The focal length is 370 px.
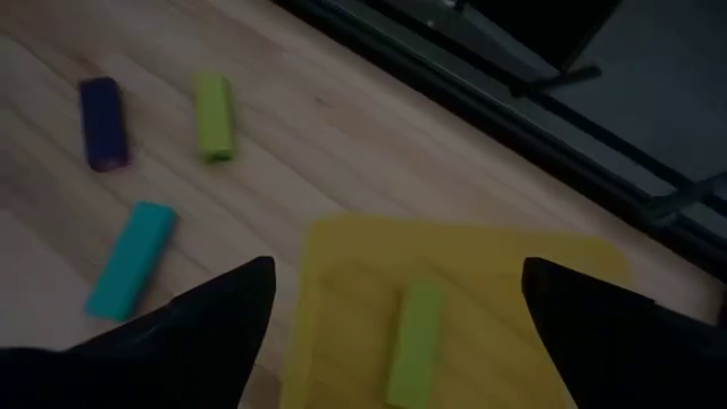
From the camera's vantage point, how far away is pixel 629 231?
29.4cm

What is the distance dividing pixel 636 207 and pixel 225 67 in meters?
0.35

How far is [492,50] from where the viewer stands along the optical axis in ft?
5.18

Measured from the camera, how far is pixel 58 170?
261 millimetres

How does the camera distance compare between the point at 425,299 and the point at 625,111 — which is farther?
the point at 625,111

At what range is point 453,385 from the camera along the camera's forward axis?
0.712ft

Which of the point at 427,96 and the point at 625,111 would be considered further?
the point at 625,111

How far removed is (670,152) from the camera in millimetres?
1444

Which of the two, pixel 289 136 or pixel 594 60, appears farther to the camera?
pixel 594 60

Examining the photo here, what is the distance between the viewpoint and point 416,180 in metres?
0.29

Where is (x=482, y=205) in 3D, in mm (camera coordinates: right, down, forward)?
(90, -1, 289)

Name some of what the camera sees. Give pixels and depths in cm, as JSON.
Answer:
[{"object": "yellow-green block", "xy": [415, 342], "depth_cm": 22.7}]

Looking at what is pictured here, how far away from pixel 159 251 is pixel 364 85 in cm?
20.8

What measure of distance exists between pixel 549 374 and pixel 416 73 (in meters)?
0.25

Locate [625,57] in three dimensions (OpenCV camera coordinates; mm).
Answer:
(1162, -667, 1644)

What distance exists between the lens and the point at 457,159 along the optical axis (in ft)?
1.00

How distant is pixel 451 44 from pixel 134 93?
150.7cm

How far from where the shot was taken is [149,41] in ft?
1.04
